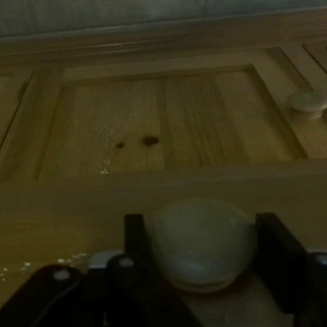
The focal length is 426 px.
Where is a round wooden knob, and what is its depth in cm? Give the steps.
Location: (206, 243)
Edge pixels: (196, 198), (210, 293)
Size in pixels = √((210 − 196)² + (293 − 198)²) = 96 px
True size ≈ 3.9 cm
Distance from the camera = focal length × true size / size in pixels = 426 × 3.9 / 96 = 17.3 cm
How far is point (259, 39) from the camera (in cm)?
67.1
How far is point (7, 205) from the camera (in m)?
0.215
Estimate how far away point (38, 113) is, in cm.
55.3
